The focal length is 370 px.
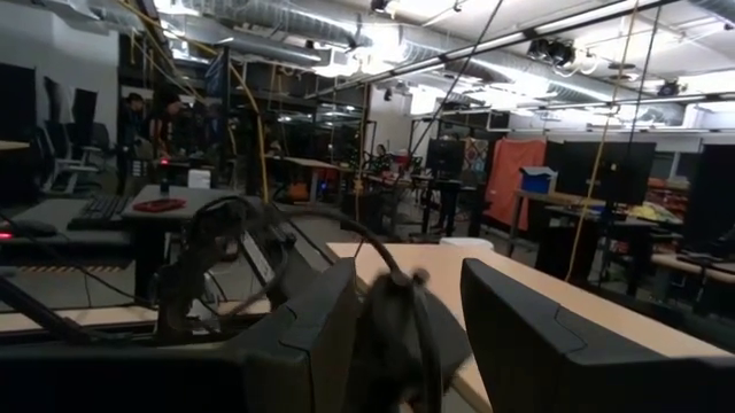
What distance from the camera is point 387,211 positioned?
487.5cm

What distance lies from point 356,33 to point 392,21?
0.412m

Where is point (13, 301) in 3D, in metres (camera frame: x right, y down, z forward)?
(-0.544, 0.142, 0.563)

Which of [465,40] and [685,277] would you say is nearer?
[685,277]

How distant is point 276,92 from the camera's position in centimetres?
558.6

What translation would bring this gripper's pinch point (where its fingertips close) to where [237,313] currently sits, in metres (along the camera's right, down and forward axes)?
(-0.297, 0.210, 0.692)

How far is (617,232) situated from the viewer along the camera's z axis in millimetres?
2569

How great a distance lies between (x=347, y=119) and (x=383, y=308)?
558.7 cm

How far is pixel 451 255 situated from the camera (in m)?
1.427

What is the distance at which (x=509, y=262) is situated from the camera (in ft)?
4.686

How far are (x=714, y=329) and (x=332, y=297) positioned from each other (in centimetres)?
273.9

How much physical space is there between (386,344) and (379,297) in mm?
34

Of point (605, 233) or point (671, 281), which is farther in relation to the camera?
point (605, 233)

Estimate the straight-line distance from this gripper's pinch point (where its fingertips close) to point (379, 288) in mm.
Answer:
152

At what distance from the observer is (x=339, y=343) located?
0.079 metres

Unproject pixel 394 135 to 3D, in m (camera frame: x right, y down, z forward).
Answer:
(0.361, -1.070, 5.534)

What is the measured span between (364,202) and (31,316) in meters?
4.219

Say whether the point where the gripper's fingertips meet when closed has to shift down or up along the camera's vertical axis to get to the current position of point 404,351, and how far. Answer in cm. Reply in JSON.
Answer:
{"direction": "down", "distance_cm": 6.7}

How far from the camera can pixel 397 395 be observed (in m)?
0.232

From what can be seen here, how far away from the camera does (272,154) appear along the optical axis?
18.675 feet

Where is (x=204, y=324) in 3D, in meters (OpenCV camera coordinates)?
(-0.322, 0.226, 0.723)

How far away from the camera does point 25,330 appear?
64.0cm

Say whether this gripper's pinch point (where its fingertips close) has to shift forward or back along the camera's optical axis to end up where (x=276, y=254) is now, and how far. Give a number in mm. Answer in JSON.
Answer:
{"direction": "forward", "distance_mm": 269}

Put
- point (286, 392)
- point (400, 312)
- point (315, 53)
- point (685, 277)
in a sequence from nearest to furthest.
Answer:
point (286, 392)
point (400, 312)
point (685, 277)
point (315, 53)

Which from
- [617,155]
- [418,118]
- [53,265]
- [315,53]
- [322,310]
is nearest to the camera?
[322,310]

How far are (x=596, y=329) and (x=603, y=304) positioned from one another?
122.0 cm

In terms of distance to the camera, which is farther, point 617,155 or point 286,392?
point 617,155
